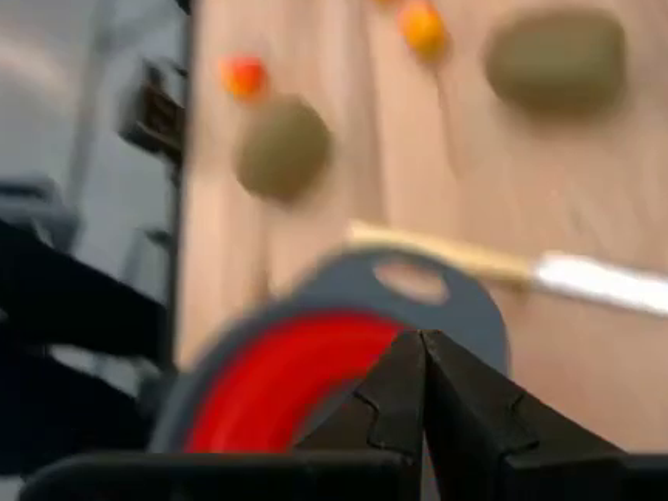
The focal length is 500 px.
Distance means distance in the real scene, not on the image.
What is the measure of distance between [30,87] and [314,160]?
2987 mm

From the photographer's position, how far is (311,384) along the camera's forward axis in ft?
0.902

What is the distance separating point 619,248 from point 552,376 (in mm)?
71

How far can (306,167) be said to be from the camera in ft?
1.142

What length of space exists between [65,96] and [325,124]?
2.577m

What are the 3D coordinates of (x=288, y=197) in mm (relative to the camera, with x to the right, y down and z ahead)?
(-32, -38, 362)

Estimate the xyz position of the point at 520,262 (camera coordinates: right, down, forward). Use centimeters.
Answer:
(9.9, 0.6, 25.9)

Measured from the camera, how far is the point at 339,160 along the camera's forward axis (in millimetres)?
350

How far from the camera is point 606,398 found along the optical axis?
0.221m

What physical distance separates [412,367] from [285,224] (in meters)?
0.288

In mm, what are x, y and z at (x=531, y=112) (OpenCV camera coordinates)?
(113, -79, 280)

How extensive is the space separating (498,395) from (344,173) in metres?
0.286

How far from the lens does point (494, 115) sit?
0.293m

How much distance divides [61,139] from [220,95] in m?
2.308

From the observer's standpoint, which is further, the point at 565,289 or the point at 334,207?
the point at 334,207

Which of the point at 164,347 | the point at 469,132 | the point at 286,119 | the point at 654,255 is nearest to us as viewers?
the point at 654,255

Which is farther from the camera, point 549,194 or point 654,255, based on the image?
point 549,194

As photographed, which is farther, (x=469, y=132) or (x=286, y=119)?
(x=286, y=119)

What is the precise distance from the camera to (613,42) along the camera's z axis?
9.05 inches

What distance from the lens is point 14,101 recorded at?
281.9cm

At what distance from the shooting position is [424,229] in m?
0.299

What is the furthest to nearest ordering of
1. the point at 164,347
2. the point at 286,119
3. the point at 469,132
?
the point at 164,347 > the point at 286,119 > the point at 469,132

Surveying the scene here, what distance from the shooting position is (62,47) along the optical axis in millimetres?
2672
